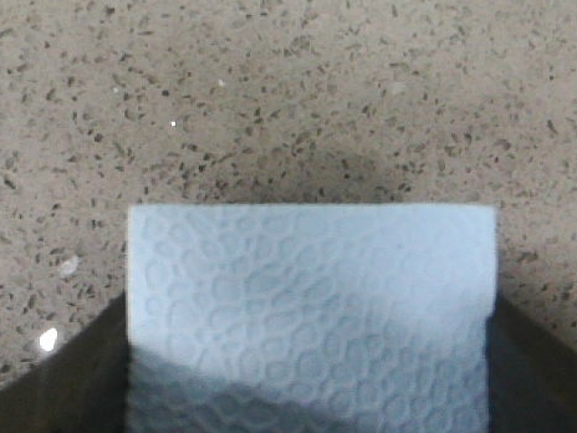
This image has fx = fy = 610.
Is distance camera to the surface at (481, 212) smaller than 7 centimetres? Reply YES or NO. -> NO
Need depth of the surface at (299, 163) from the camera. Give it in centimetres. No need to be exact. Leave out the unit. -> 16
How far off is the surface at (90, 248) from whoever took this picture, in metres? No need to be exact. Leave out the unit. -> 0.15
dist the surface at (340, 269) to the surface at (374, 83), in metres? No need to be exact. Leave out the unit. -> 0.09
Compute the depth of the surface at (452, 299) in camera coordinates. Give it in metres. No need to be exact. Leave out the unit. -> 0.10
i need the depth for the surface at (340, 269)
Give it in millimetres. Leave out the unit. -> 94
